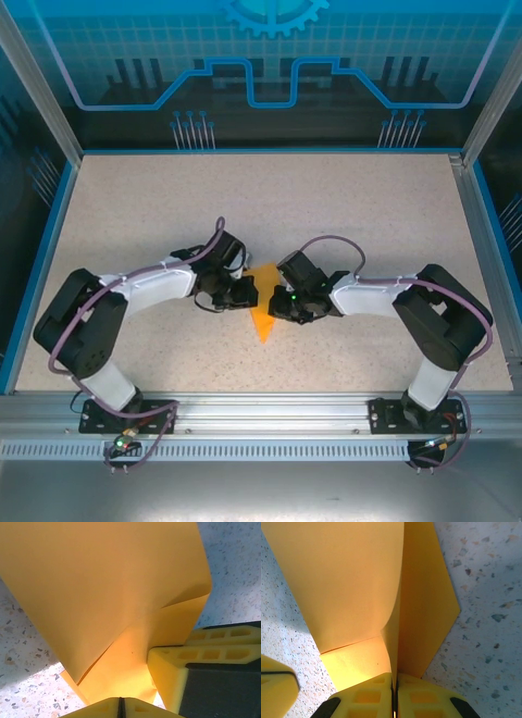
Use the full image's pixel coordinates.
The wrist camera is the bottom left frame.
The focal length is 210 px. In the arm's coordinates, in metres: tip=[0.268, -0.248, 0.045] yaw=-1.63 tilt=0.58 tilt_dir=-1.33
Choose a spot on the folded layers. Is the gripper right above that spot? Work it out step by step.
Folded layers: at (97, 580)
Where the gripper would land: (90, 674)
Error right in the picture ≈ 0.005 m
Error up in the picture ≈ 0.051 m
Picture right, in the arm's axes = (cos(yaw), sin(yaw)) = (cos(-1.63), sin(-1.63)) = (-0.059, -0.998)
Picture up, in the arm's axes = (-sin(yaw), cos(yaw)) = (0.998, -0.059)
Move = error right * picture right + error up * picture up = 0.005 * (-0.059, -0.998) + 0.051 * (0.998, -0.059) = (0.051, -0.008) m
Goal = tip + move = (0.268, -0.248) + (0.051, -0.008) = (0.319, -0.256) m
Distance to move = sqrt(0.051^2 + (-0.008)^2) = 0.052 m
Lined up (within 0.02 m)? 0.052 >= 0.02, so no
